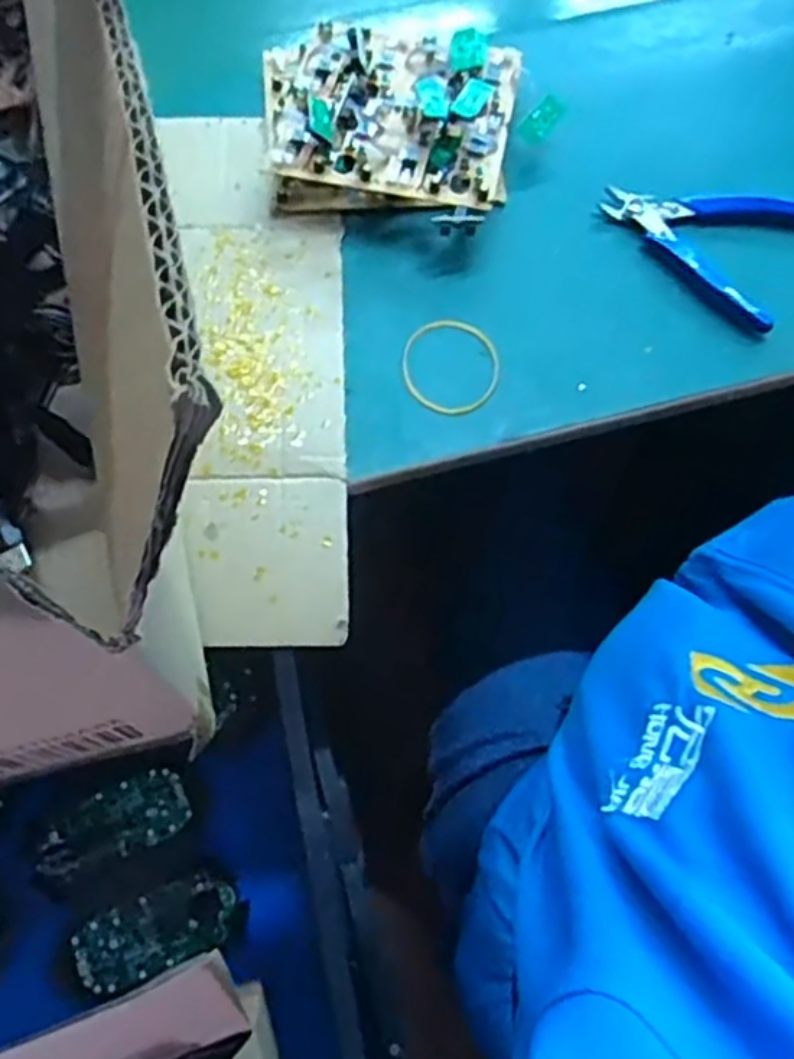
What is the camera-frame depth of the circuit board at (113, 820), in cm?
54.1
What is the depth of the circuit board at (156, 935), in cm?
52.4
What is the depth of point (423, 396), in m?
0.478
